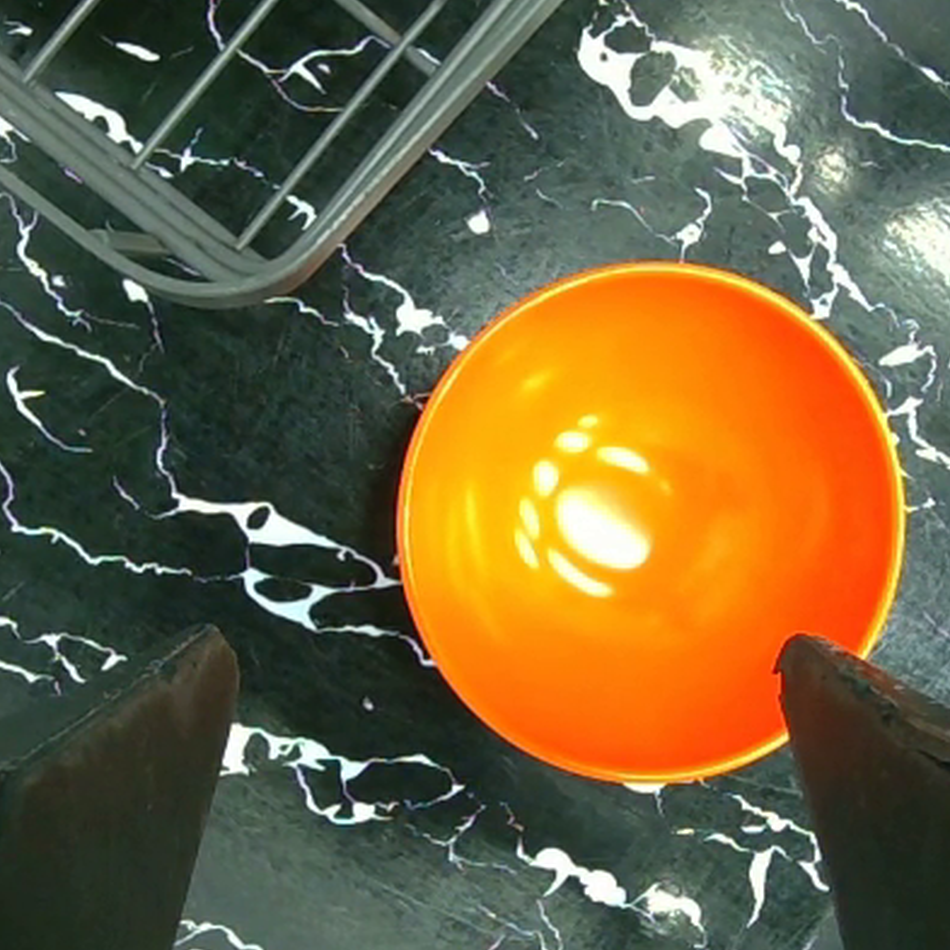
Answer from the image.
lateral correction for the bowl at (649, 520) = Right
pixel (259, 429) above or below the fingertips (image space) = Above
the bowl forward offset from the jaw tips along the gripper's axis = 73 millimetres
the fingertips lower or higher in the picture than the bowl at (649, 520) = Lower
